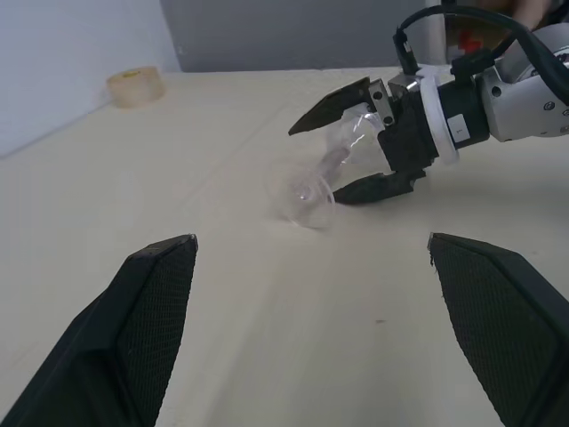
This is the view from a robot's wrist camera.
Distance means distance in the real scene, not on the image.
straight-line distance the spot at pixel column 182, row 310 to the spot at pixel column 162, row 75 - 822 millimetres
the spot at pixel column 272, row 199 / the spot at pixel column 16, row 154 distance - 493 millimetres
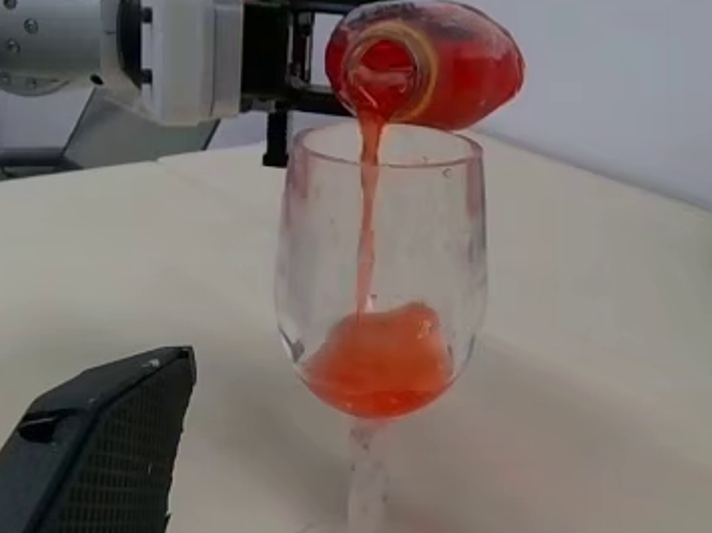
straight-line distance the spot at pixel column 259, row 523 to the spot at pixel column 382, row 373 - 124 millimetres
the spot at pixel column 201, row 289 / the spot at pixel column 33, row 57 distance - 246 millimetres
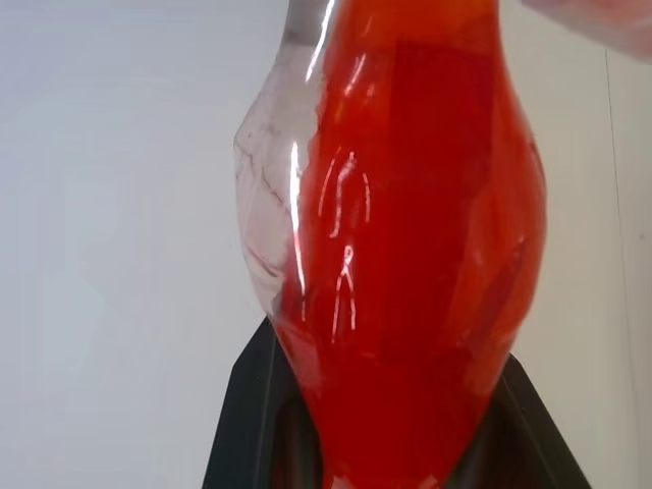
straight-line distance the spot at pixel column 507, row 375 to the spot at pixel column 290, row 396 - 36 millimetres
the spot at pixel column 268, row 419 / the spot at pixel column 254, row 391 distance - 5 millimetres
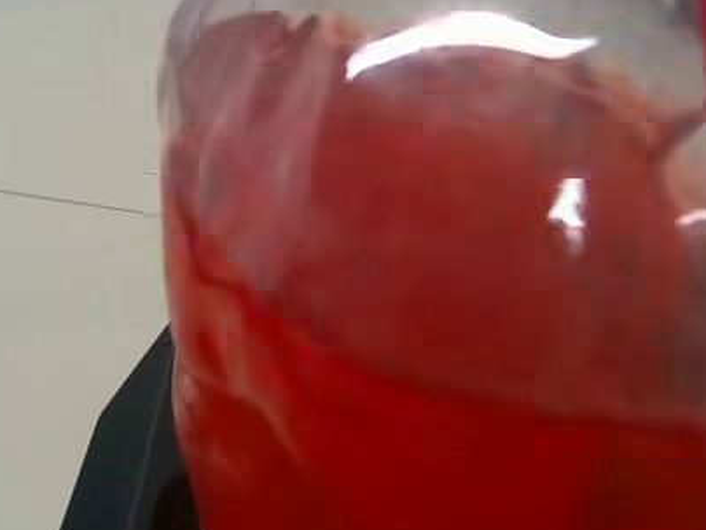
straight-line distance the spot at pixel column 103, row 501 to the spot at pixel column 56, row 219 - 209 millimetres
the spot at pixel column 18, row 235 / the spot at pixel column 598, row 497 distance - 224 millimetres
